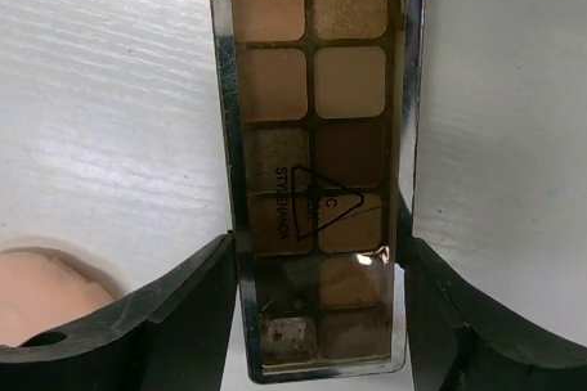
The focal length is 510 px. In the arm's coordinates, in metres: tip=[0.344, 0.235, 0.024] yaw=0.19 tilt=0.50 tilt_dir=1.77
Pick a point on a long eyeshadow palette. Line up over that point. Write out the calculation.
Long eyeshadow palette: pixel (318, 73)
Going straight down, the gripper lands at: (320, 242)
Error right in the image ≈ 0.000 m
Error up in the image ≈ 0.050 m
Image right, in the arm's axes = (cos(yaw), sin(yaw)) = (cos(0.19), sin(0.19)) = (0.982, 0.189)
Image up, in the arm's axes = (-sin(yaw), cos(yaw)) = (-0.189, 0.982)
Move = error right · image right + error up · image up = 0.000 · (0.982, 0.189) + 0.050 · (-0.189, 0.982) = (-0.009, 0.049) m
Goal = tip + move = (0.344, 0.235) + (-0.009, 0.049) = (0.335, 0.284) m
Length of the move = √((-0.009)² + 0.049²) = 0.050 m
Lined up already (within 0.02 m)? 0.050 ≥ 0.02, so no
